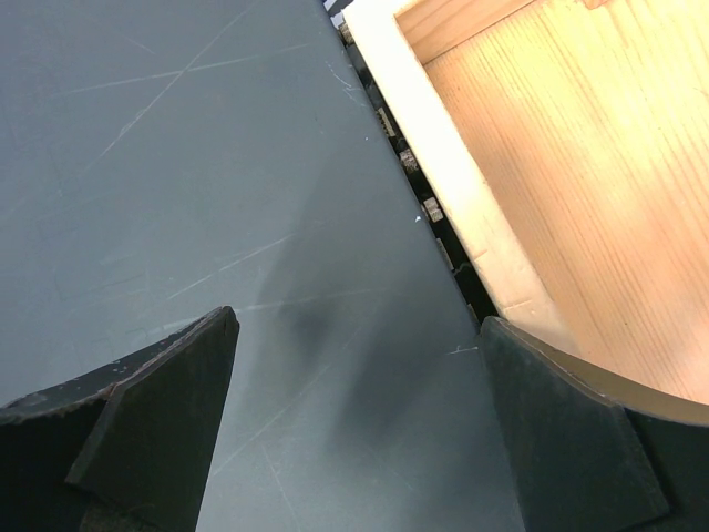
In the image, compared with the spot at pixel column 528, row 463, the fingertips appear higher.
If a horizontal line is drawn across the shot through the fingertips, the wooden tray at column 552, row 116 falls above it.
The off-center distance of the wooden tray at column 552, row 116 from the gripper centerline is 85 mm to the right.
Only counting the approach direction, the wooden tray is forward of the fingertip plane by 88 mm.
